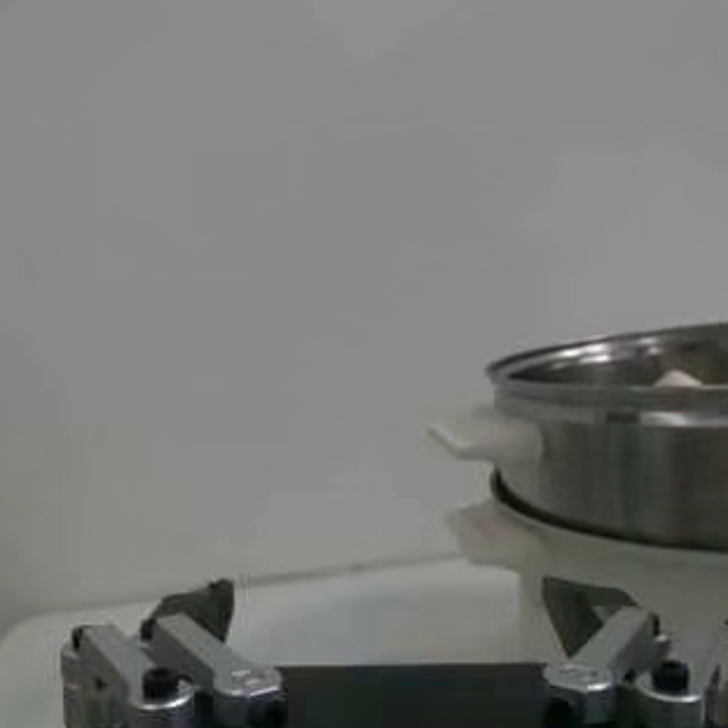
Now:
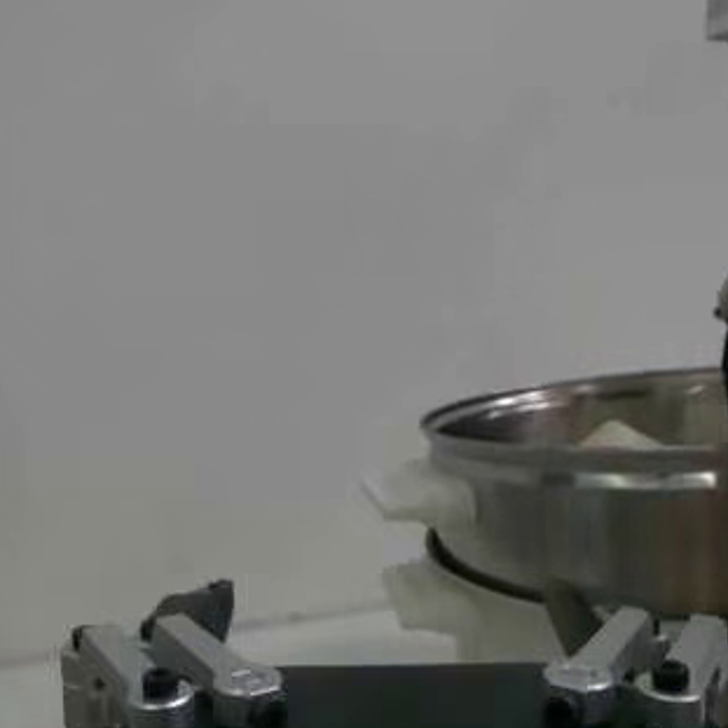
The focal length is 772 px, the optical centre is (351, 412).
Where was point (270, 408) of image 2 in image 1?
[332, 363]
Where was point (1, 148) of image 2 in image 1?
[74, 112]
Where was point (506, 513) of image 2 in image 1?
[572, 451]
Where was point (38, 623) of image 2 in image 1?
[114, 567]
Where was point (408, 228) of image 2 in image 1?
[468, 183]
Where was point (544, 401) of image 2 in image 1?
[608, 353]
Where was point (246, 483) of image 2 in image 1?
[310, 435]
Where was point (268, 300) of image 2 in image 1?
[330, 257]
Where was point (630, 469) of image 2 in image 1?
[694, 407]
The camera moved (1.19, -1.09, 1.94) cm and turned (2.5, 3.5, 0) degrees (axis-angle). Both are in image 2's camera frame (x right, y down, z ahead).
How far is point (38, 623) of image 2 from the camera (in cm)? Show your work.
Match in image 1: (114, 567)
Lens distortion: small
Without the rotation = (114, 567) rotated by (-2.5, -3.5, 0) degrees = (59, 606)
Shift in x = 59 - 38 = 21 px
Pixels from centre = 59 - 351 = -292 px
Depth = (focal length × move right - pixels from centre × move ahead) / shift = (772 × 1.19 - (-292) × 1.94) / 21 = (918.68 - (-566.48)) / 21 = 1485.16 / 21 = 70.7 cm
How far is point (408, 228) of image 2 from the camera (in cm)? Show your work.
Match in image 1: (468, 183)
Lens distortion: small
Without the rotation = (468, 183) rotated by (-2.5, -3.5, 0) degrees = (419, 221)
Shift in x = 419 - 408 = 11 px
Pixels from centre = 419 - 351 = 68 px
Depth = (focal length × move right - pixels from centre × move ahead) / shift = (772 × 1.19 - 68 × 1.94) / 11 = (918.68 - 131.92) / 11 = 786.76 / 11 = 71.5 cm
